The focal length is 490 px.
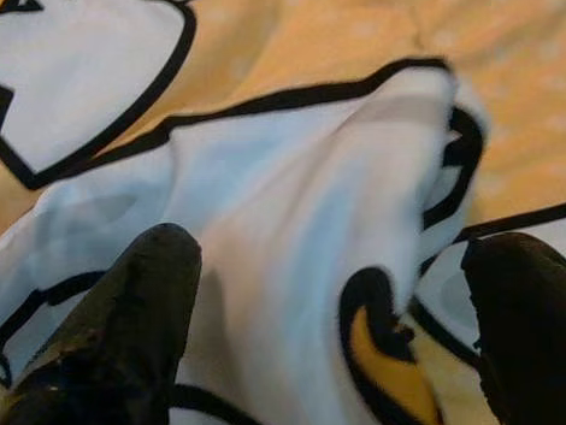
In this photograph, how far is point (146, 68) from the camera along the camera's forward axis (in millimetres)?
185

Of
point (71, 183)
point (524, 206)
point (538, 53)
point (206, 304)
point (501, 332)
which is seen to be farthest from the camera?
point (538, 53)

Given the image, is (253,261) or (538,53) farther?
(538,53)

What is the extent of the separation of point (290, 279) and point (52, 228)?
0.246 ft

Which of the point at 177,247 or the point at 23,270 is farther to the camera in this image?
the point at 23,270

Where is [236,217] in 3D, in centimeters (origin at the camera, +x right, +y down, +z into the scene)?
(-1.1, 0.1, 11.4)

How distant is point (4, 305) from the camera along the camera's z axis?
0.139 meters

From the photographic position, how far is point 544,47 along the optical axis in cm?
21.7

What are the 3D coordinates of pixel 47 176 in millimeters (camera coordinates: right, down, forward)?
(-77, -12, 161)

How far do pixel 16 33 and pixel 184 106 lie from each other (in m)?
0.078

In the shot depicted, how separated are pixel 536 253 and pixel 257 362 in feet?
0.186

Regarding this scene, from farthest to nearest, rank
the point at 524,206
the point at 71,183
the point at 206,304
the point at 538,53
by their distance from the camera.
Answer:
the point at 538,53
the point at 524,206
the point at 71,183
the point at 206,304

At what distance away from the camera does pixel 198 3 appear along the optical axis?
8.30 inches

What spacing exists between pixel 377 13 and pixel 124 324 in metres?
0.192

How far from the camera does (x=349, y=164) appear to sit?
0.319ft

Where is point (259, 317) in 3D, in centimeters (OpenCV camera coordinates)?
(-0.5, 2.1, 9.9)

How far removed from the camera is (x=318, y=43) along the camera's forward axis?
201 mm

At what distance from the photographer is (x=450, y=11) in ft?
0.757

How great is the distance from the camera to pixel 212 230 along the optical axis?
0.383 ft

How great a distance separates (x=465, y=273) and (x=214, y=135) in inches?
2.66

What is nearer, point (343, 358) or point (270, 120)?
point (343, 358)

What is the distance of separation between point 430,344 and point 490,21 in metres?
0.161

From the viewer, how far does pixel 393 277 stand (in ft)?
0.288
